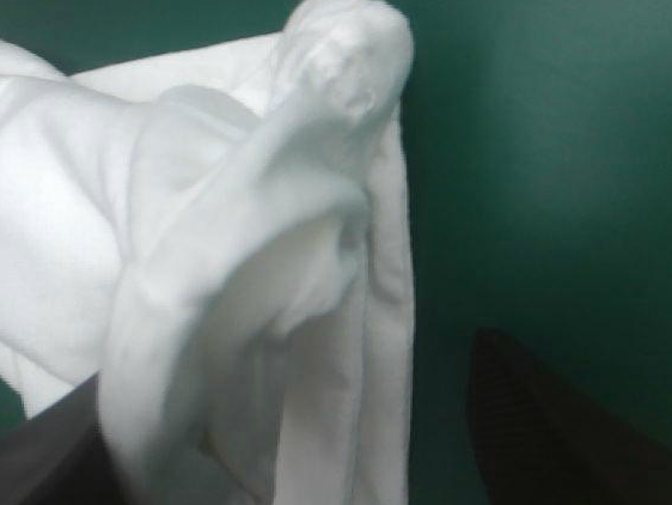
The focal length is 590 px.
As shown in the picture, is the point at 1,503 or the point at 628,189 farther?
the point at 628,189

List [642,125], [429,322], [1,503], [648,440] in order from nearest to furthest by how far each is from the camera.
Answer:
[1,503] → [648,440] → [642,125] → [429,322]

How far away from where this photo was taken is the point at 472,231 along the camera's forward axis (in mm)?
132

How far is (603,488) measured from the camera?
72mm

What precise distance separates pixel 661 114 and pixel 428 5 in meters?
0.05

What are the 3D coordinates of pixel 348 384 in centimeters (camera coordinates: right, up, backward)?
(0.3, -3.1, -14.1)

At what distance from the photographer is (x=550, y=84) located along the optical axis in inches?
4.67

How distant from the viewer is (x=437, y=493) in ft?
0.48

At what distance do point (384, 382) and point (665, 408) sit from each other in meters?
0.06

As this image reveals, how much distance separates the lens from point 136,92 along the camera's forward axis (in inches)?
6.45

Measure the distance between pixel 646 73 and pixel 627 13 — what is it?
12 millimetres

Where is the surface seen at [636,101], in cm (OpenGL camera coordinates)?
(5.6, 2.8, -11.2)

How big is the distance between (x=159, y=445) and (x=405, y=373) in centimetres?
6.8

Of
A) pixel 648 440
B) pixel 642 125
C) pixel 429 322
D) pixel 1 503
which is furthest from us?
pixel 429 322

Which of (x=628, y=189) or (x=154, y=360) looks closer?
(x=154, y=360)

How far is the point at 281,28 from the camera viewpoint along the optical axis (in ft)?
0.48

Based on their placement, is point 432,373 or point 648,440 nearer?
point 648,440

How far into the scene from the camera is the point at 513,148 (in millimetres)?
124

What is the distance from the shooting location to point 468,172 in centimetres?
13.0

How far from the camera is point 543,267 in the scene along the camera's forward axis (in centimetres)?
12.6

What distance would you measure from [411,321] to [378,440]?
0.102 feet

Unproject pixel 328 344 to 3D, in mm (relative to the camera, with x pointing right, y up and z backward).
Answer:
(-2, -21, -138)

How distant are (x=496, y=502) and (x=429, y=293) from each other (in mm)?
46
